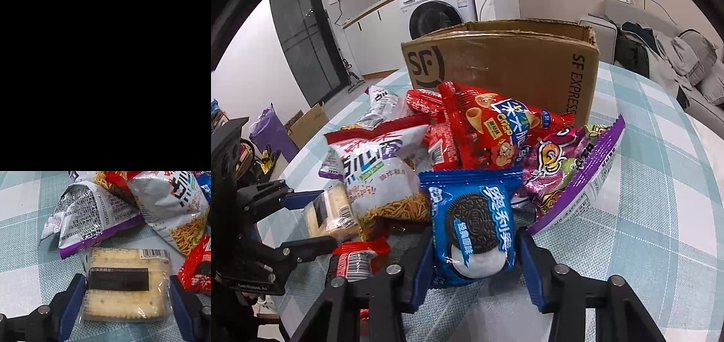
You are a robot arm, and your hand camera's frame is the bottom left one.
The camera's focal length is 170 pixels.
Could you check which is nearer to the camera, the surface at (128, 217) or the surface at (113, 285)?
the surface at (113, 285)
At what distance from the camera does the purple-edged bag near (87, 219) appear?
15.4 cm
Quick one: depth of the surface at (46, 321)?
7.6 cm
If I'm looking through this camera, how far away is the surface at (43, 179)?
27.8 cm
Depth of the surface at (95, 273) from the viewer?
13.4 cm
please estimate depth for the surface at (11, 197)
25.3 cm
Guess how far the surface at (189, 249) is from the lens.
15.7 cm
